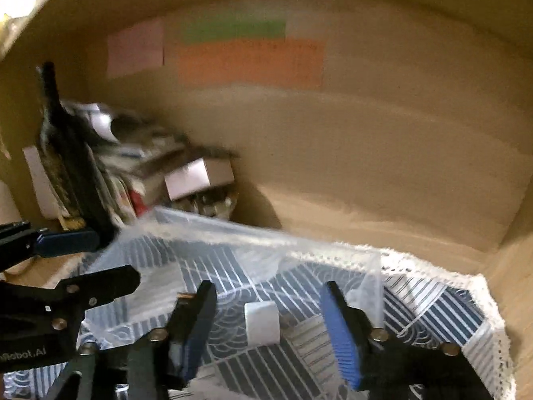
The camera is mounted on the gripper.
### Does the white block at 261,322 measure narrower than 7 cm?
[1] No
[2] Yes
2

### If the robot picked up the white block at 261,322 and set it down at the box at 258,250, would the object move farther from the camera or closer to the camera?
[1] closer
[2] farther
2

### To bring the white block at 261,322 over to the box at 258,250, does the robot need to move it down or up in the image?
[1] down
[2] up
2

